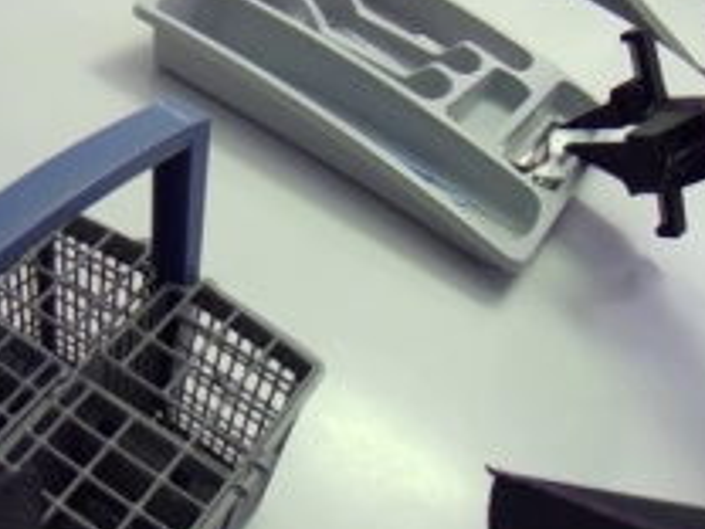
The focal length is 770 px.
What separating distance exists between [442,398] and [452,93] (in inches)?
10.70

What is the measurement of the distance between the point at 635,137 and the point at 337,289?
244mm

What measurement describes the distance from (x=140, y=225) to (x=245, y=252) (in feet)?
0.233

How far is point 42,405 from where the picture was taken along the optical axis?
0.251 m

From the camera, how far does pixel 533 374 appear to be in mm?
488

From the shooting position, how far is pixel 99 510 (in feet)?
0.840

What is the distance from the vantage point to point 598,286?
0.567m

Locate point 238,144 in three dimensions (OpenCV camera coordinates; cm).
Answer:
(-8.4, -9.1, 56.8)

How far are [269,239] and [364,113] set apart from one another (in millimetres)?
161

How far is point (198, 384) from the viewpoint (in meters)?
0.311

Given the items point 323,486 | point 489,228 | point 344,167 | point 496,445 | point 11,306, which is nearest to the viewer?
point 11,306

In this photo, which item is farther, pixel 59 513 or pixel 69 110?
pixel 69 110

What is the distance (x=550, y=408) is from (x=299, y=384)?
0.788 feet

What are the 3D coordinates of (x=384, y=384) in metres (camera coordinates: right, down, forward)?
(0.020, 0.071, 0.451)

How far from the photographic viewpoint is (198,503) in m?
0.243

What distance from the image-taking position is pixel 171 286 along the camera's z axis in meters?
0.301

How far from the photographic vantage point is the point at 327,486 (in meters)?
0.395

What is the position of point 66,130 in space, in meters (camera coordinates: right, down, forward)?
(-0.209, -0.100, 0.532)

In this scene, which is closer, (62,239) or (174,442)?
(174,442)

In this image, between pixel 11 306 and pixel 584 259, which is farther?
pixel 584 259

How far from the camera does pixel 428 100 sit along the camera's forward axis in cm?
64.1

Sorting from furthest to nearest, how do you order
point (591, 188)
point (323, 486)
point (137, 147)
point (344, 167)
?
point (591, 188) → point (344, 167) → point (323, 486) → point (137, 147)

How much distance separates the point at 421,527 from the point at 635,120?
1.182 ft
